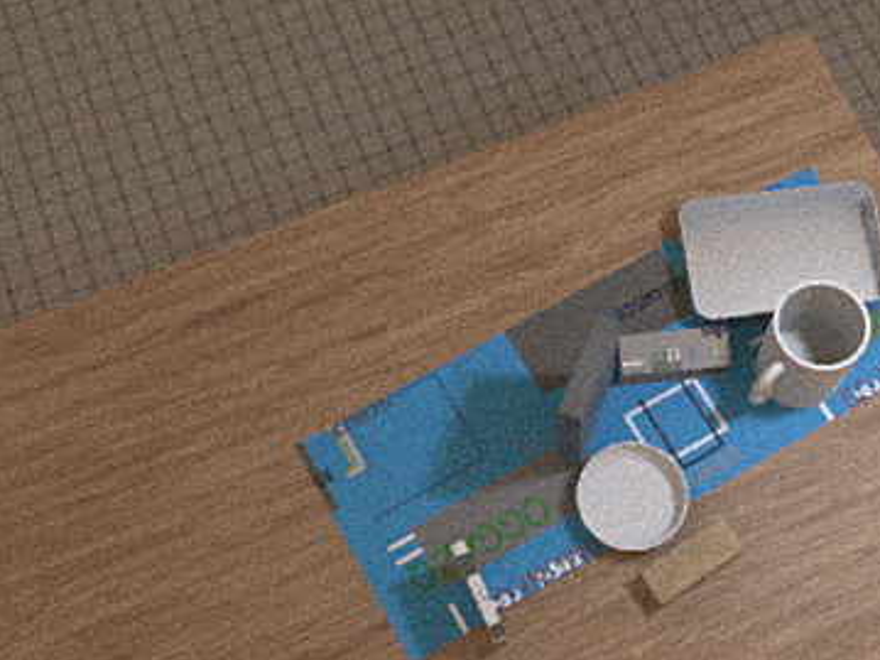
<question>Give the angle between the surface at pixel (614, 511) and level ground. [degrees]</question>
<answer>0°</answer>
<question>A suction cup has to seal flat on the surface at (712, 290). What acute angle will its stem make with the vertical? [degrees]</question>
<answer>0°</answer>
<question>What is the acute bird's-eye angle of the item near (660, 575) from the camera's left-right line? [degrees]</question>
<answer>32°</answer>
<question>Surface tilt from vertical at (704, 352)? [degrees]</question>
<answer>90°</answer>
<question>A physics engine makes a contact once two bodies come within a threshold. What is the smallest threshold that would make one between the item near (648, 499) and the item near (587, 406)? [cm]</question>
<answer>0.7 cm</answer>
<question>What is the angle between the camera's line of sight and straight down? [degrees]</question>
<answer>22°</answer>
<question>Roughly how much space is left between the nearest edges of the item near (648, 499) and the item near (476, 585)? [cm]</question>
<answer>9.9 cm</answer>
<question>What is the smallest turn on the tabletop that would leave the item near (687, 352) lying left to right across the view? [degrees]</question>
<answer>4°</answer>
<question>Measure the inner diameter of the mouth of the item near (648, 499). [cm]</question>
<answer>9.1 cm</answer>
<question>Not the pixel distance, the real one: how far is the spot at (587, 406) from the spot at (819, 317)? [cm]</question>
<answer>25.3 cm</answer>
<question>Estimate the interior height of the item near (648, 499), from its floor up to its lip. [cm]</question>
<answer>1.9 cm</answer>
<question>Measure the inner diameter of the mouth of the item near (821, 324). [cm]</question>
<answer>7.1 cm</answer>
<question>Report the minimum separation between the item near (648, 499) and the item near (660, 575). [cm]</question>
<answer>0.9 cm</answer>
